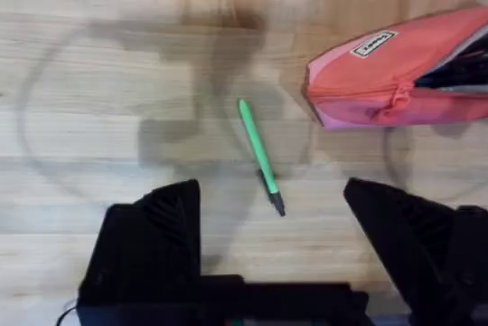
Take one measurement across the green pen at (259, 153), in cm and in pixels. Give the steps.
True size ≈ 14.6 cm
Opposite edges: (240, 99), (282, 215)
Apparent size = √((282 − 240)² + (215 − 99)²) = 123 px
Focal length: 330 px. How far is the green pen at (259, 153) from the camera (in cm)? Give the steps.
Depth = focal length × true size / apparent size = 330 × 14.6 / 123 = 39.2 cm
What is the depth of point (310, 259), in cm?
42.1
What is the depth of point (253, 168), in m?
0.38
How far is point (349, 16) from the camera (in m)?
0.34
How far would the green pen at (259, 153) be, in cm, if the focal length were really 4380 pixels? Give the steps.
Depth = focal length × true size / apparent size = 4380 × 14.6 / 123 = 519.9 cm
